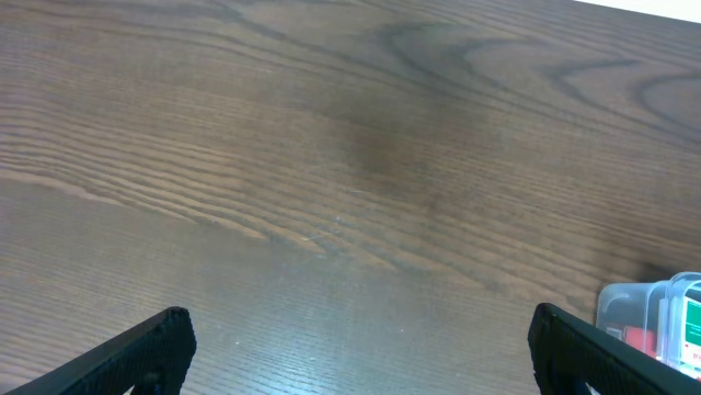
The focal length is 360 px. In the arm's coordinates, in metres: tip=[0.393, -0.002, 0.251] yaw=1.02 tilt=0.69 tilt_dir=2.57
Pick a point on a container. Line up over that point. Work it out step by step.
Container: pixel (648, 313)
Going straight down, the gripper lands at: (346, 293)
Offset right in the picture ≈ 0.254 m
Offset up in the picture ≈ -0.013 m
Picture right, in the arm's axes = (cos(yaw), sin(yaw)) = (cos(1.02), sin(1.02)) = (0.523, 0.852)
Picture up, in the arm's axes = (-sin(yaw), cos(yaw)) = (-0.852, 0.523)
Move = offset right × picture right + offset up × picture up = 0.254 × (0.523, 0.852) + (-0.013) × (-0.852, 0.523) = (0.144, 0.210) m
New position = tip + move = (0.393, -0.002) + (0.144, 0.210) = (0.537, 0.208) m
Distance to move = √(0.144² + 0.210²) = 0.255 m
Already lined up (within 0.02 m)? 0.255 ≥ 0.02, so no
